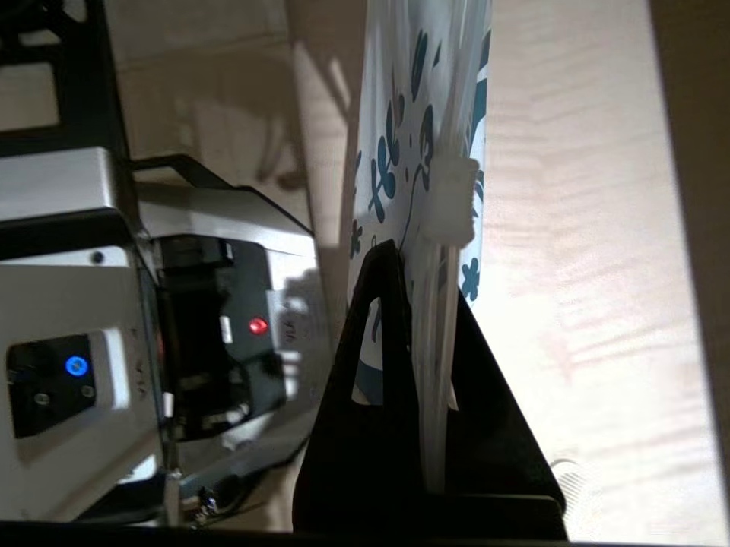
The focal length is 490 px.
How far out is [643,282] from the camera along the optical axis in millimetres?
281

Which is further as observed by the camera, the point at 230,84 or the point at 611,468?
the point at 230,84

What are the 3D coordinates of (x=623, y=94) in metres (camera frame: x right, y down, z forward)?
(0.151, -0.104, 0.285)

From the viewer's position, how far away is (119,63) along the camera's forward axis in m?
1.05

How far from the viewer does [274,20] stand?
1062 millimetres

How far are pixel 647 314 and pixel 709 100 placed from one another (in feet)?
0.43

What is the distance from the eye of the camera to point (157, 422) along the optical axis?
1.388 feet

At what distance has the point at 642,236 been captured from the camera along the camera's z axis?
282 mm

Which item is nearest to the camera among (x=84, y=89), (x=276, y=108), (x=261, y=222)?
(x=84, y=89)

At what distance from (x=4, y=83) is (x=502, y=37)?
423 millimetres

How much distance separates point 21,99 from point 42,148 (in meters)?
0.05

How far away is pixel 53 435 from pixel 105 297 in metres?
0.11

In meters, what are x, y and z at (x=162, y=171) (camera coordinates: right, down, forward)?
(-0.348, -0.176, 0.837)

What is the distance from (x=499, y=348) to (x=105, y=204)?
341 millimetres

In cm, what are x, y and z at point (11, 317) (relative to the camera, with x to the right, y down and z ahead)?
(-17.7, 2.2, 24.2)

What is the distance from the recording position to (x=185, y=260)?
0.81m

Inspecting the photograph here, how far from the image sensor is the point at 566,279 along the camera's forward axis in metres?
0.28

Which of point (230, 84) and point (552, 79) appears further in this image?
point (230, 84)

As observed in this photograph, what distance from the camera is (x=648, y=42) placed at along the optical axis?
0.29 m

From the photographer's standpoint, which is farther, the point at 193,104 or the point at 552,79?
the point at 193,104

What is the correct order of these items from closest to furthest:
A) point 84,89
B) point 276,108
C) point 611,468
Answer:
point 611,468, point 84,89, point 276,108

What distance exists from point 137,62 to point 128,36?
0.06 meters

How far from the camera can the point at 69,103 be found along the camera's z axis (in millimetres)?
427
